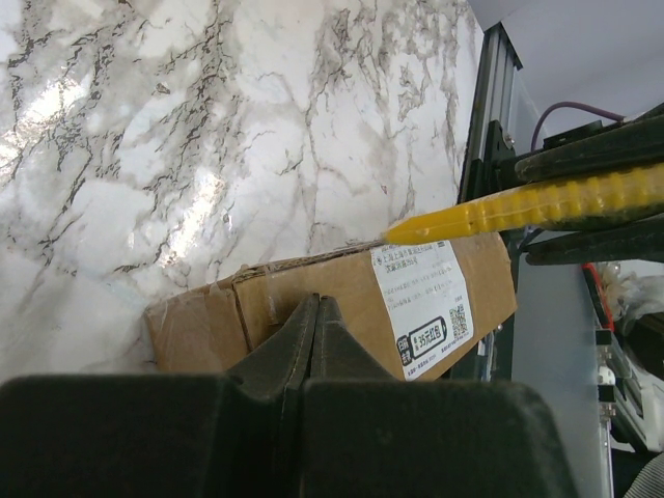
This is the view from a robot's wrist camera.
[request] Estimate how far pixel (507, 165) lies from pixel (623, 182) in the physical scene.
A) 85.0 cm
B) 44.3 cm
C) 163.1 cm
[reply] B
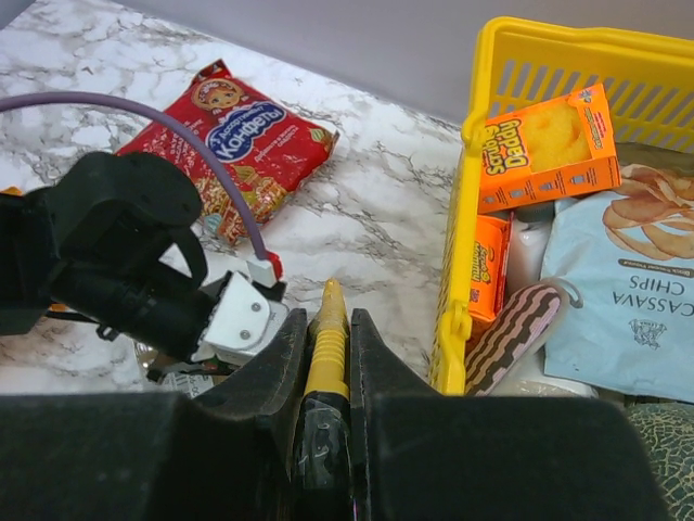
[request] Estimate how far pixel (582, 330) lies from pixel (124, 135) in the physical scene.
A) 18.1 cm
B) 63.3 cm
C) 9.7 cm
D) 33.9 cm
[reply] B
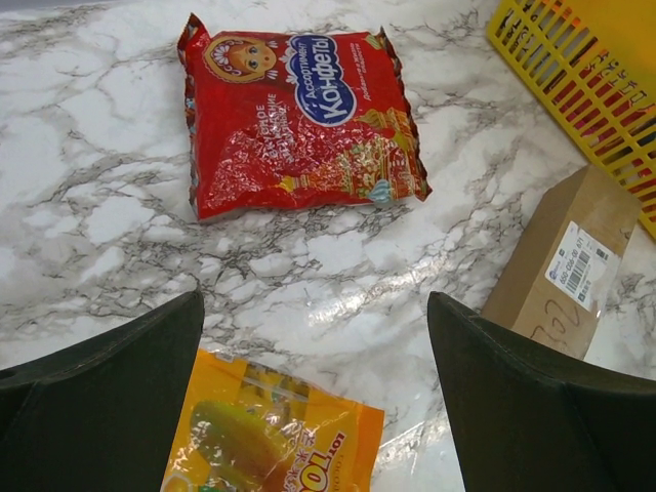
[request] Estimate how far pixel (284, 219) lies from pixel (582, 388) in the physical scene.
A) 3.9 cm
B) 35.4 cm
C) 16.9 cm
D) 8.1 cm
[reply] B
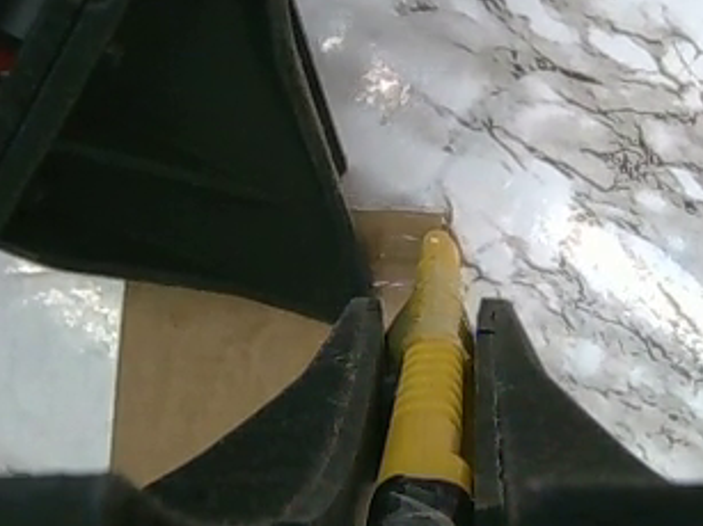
[request] Estimate how far pixel (37, 177) lies from pixel (202, 305) in the physical scene.
A) 21.7 cm
B) 10.2 cm
C) 4.8 cm
[reply] B
